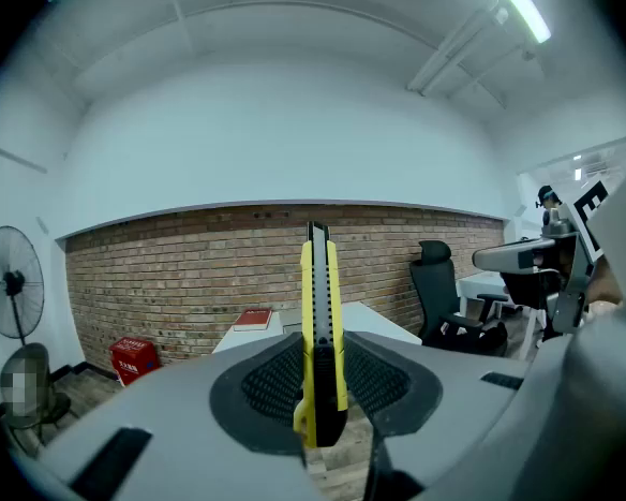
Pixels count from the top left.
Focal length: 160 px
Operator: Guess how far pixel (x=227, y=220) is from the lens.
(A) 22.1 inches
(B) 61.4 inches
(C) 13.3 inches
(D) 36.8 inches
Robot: D
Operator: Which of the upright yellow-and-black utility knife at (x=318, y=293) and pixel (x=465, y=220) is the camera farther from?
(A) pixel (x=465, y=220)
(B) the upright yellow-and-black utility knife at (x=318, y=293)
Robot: A
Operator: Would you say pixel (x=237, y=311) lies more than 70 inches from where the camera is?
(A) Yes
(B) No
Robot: B
